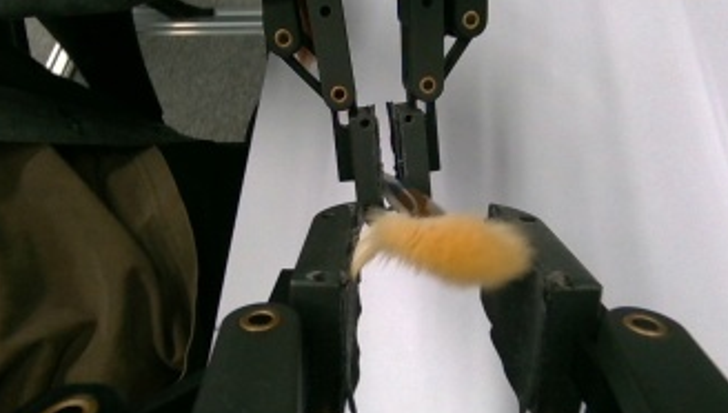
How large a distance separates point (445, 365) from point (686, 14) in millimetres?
271

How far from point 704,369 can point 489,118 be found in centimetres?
23.9

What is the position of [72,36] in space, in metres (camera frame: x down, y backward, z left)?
(-0.147, -0.419, 0.252)

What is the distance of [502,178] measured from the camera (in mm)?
266

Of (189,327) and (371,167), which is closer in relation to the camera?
(371,167)

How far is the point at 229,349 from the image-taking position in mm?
67

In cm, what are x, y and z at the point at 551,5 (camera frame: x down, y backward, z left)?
(-13.4, -31.9, -12.6)

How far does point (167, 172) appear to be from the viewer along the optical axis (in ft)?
1.282

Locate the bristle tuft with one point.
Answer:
(445, 247)

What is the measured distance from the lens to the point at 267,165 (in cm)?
28.9

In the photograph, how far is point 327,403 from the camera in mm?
80

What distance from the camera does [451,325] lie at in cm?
23.4

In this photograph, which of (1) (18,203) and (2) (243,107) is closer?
(1) (18,203)

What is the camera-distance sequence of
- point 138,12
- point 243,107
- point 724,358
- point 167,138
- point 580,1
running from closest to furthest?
point 724,358 < point 580,1 < point 167,138 < point 243,107 < point 138,12

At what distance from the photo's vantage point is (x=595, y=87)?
285 mm

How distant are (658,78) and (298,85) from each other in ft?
0.724

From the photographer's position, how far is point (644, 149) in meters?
0.263

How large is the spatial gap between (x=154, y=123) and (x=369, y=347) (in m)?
0.371
